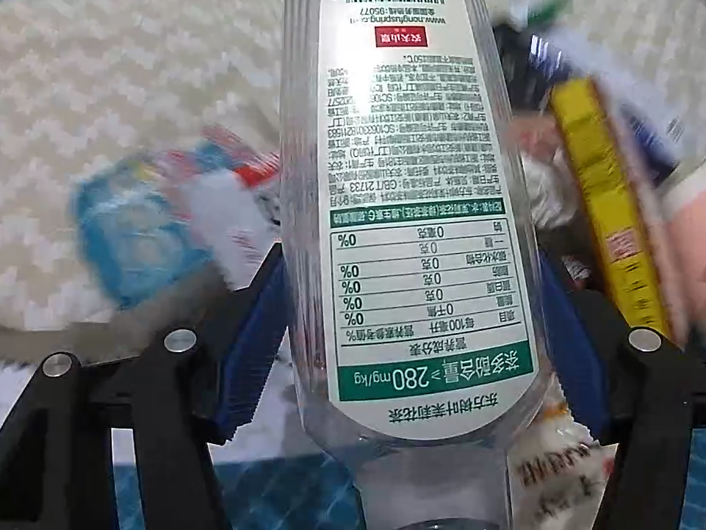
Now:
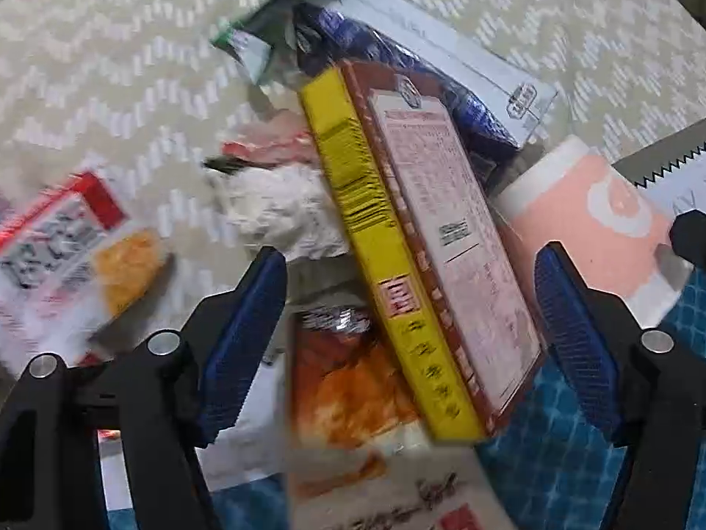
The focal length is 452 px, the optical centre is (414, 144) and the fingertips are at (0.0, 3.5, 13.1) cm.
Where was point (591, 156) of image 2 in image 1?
out of view
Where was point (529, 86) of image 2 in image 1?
[680, 123]
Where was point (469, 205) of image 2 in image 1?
[649, 198]
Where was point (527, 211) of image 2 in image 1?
[681, 210]
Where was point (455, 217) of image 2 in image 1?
[646, 201]
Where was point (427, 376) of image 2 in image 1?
[635, 307]
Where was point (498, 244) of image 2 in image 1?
[663, 231]
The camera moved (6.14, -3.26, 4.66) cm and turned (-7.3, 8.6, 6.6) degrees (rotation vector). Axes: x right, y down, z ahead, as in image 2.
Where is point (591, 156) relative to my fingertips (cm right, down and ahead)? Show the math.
Same point in image 1: out of view, so can't triangulate
Depth ≈ 18.0 cm
Right of the camera ≈ 7.5 cm
Down from the camera ≈ 0.5 cm
Offset = (right, down, depth) − fingertips = (7.5, 0.5, 18.0) − (0.0, 3.5, 13.1) = (7.5, -3.0, 4.9) cm
Between the fingers? no
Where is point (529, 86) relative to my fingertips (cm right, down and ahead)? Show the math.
Same point in image 1: (680, 123)
Lens distortion: too large to triangulate
Depth ≈ 19.7 cm
Right of the camera ≈ 5.2 cm
Down from the camera ≈ -2.6 cm
Offset = (right, down, depth) − fingertips = (5.2, -2.6, 19.7) − (0.0, 3.5, 13.1) = (5.2, -6.1, 6.6) cm
Between the fingers? no
